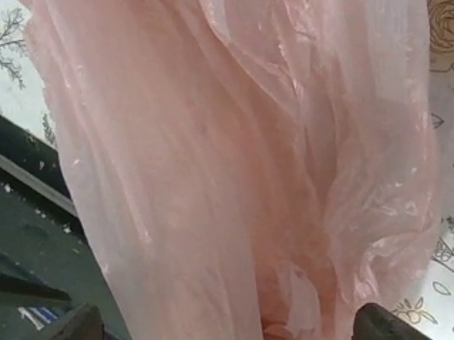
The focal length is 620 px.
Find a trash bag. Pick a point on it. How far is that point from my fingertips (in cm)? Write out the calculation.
Where the fingertips would meet: at (227, 313), depth ≈ 14.9 cm
Trash bag: at (227, 2), depth ≈ 16.0 cm
Forward = object depth - fingertip depth = 16.0 - 14.9 = 1.1 cm
Right of the fingertips ≈ 0.0 cm
Down from the fingertips ≈ -7.9 cm
Straight-line distance = √(forward² + right² + down²) = √(1.1² + 0.0² + (-7.9)²) = 8.0 cm
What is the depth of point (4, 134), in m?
0.332
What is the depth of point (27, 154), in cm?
32.5
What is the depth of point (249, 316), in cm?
16.5
